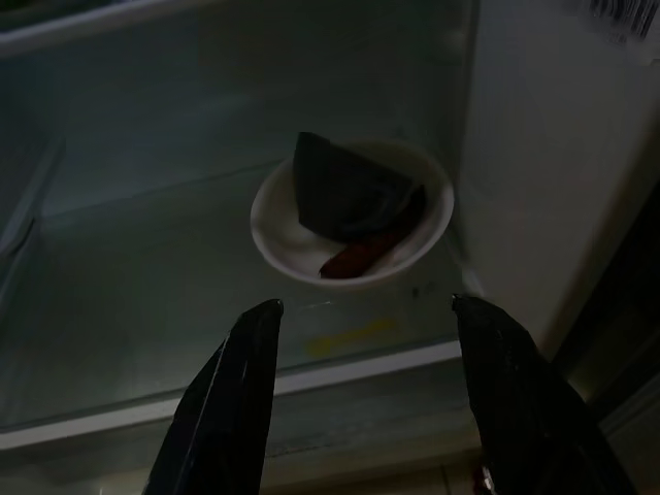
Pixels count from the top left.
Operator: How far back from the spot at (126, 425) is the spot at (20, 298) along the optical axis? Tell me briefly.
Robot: Looks like 13.6 cm.
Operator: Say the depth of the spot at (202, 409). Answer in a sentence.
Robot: It's 7.0 cm away.
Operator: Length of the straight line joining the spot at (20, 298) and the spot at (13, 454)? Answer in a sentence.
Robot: It comes to 17.5 cm.
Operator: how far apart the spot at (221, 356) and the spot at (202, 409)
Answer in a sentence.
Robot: They're about 1.2 cm apart.
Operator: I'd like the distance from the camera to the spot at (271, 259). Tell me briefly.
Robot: About 26.7 cm.
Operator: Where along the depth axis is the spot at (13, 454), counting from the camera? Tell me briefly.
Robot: 26.3 cm from the camera.
